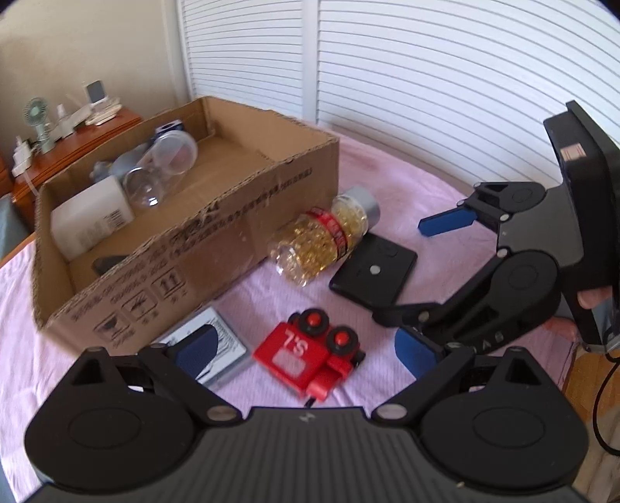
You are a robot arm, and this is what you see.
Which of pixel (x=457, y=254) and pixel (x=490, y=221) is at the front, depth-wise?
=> Pixel (x=490, y=221) is closest.
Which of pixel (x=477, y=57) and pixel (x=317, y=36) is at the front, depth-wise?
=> pixel (x=477, y=57)
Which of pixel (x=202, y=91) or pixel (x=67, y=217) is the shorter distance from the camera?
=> Pixel (x=67, y=217), I think.
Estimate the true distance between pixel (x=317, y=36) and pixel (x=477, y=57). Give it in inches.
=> 13.6 inches or so.
